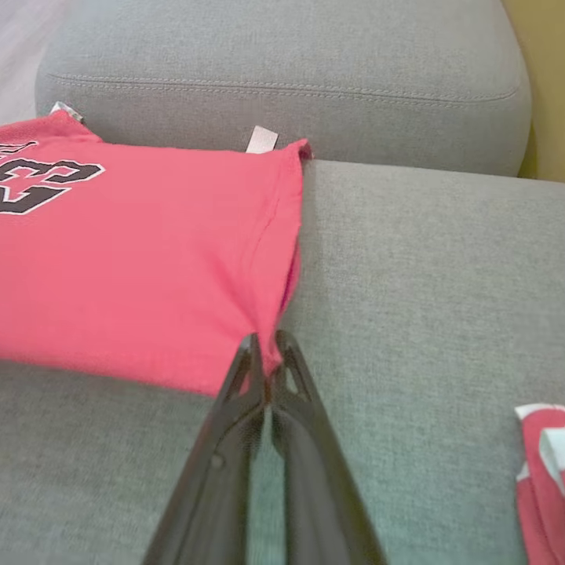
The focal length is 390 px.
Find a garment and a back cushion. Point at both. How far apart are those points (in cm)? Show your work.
Garment: at (20, 242), depth ≈ 18.6 cm
Back cushion: at (278, 71), depth ≈ 37.0 cm
Gap in the image plane ≈ 24.0 cm
Depth gap = 37.0 − 18.6 = 18.4 cm
Straight-line distance = √(gap in the image plane² + depth gap²) = √(24.0² + 18.4²) = 30.2 cm
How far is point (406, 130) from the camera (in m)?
0.371
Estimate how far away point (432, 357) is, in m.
0.172
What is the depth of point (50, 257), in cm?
17.7
